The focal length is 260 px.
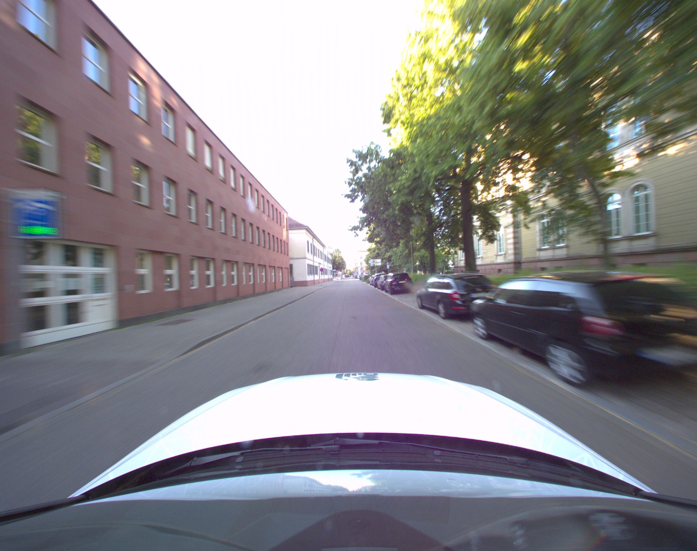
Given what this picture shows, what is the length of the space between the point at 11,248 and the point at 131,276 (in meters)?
3.08

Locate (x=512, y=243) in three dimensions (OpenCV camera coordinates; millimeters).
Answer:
(17503, -3311, 28644)

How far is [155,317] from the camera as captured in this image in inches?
372

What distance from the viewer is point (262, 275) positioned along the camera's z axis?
2214 cm

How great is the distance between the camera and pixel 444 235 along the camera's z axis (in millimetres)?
21734

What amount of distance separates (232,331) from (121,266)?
13.3ft

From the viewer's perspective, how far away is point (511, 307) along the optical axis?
186 inches

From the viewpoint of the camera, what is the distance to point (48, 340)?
6.25 meters

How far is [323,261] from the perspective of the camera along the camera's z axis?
59.7 metres

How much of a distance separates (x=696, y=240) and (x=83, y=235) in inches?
1052

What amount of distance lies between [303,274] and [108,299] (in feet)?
95.2

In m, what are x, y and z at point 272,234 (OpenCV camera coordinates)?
(-7.84, -3.76, 25.38)

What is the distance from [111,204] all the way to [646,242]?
27.2 m

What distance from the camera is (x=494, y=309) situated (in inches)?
206

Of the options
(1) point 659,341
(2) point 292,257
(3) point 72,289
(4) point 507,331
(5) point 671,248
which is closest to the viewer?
(1) point 659,341

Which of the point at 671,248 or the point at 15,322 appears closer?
the point at 15,322

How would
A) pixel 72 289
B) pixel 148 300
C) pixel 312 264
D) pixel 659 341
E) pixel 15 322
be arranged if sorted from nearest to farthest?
pixel 659 341 < pixel 15 322 < pixel 72 289 < pixel 148 300 < pixel 312 264

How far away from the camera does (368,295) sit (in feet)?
63.9

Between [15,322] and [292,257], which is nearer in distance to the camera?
[15,322]

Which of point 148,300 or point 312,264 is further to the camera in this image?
point 312,264

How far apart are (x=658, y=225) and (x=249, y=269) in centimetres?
2655

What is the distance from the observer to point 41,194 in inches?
212

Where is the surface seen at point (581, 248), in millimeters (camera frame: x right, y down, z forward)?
(18364, -2019, 20989)
